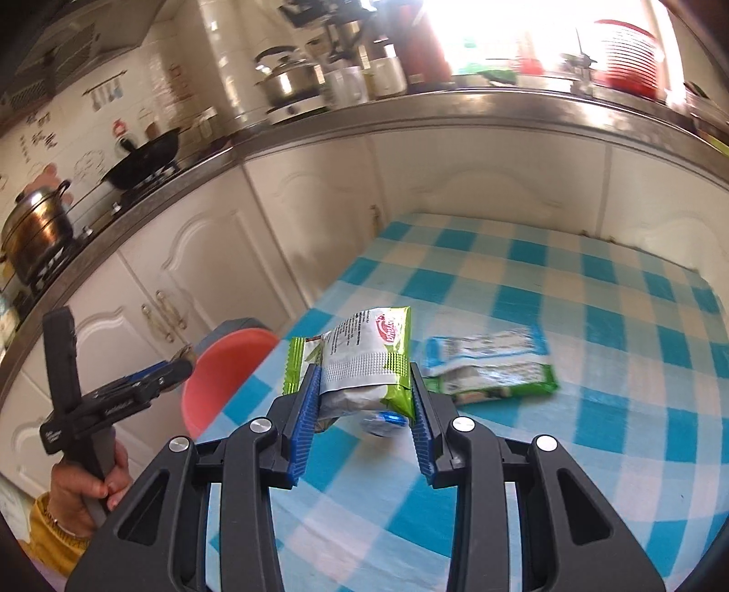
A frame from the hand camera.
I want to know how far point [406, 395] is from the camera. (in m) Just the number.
0.10
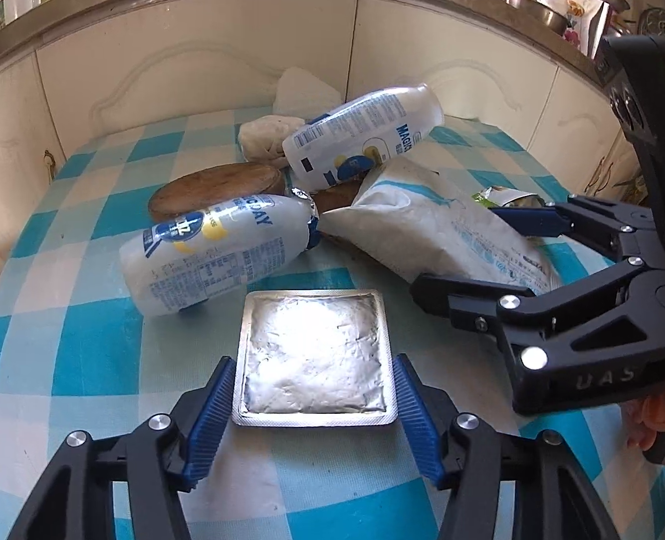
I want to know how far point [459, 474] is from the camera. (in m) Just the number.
0.06
